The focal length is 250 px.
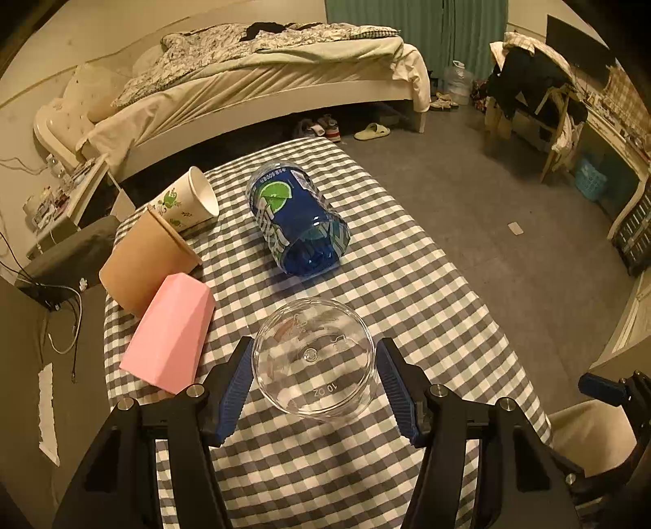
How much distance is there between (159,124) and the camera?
861mm

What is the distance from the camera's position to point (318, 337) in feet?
0.479

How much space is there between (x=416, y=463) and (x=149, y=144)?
1.422 metres

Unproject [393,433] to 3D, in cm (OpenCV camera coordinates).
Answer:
(5.8, 11.7, 15.6)

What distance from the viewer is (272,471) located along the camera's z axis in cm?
14.8

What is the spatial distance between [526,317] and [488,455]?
3.097 ft

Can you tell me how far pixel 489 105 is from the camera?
3.537 feet

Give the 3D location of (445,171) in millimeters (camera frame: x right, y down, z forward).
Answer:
(681, -565, 1103)

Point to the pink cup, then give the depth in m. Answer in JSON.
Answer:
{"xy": [169, 333], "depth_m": 0.160}

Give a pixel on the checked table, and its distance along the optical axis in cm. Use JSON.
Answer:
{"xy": [407, 285], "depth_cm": 22.0}

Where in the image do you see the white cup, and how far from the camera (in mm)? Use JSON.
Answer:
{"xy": [187, 201], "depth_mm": 240}

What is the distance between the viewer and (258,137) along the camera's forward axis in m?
1.333

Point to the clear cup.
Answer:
[313,361]

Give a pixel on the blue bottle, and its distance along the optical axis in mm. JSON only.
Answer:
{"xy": [296, 221], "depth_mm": 191}

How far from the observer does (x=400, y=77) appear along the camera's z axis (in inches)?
38.02

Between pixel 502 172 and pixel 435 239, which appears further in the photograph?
pixel 502 172

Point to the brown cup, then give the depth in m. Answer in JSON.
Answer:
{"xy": [142, 265], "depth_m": 0.183}

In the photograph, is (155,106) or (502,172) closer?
(155,106)

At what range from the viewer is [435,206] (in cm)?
96.4

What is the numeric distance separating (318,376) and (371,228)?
17.2cm

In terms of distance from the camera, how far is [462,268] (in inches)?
31.29

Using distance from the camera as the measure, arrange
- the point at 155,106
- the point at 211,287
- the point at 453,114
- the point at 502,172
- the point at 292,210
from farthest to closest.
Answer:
1. the point at 453,114
2. the point at 502,172
3. the point at 155,106
4. the point at 211,287
5. the point at 292,210

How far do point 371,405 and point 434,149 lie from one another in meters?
1.513
